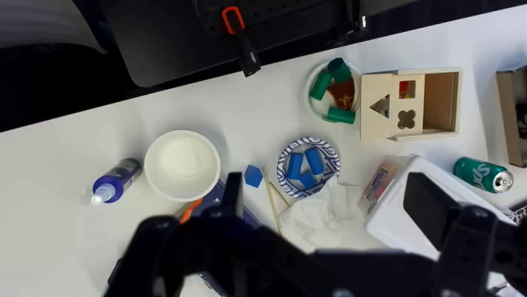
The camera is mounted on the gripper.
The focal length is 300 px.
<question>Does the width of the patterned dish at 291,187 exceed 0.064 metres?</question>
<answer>yes</answer>
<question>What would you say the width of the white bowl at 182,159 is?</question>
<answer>0.156 metres</answer>
